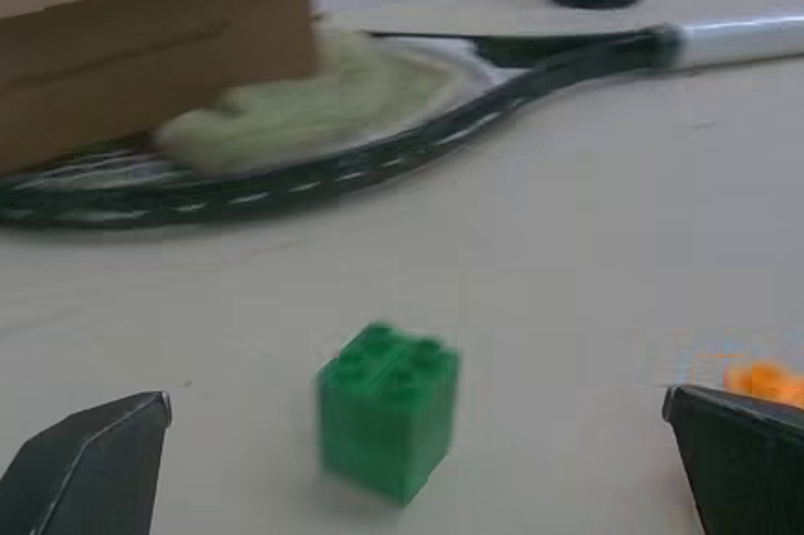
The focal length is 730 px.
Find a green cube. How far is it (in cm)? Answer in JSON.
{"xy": [388, 410], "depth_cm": 18.9}
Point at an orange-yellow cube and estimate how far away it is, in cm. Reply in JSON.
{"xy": [799, 388], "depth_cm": 18.6}
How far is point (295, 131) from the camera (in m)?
0.35
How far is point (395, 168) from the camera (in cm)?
35.4
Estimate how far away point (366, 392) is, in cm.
19.2
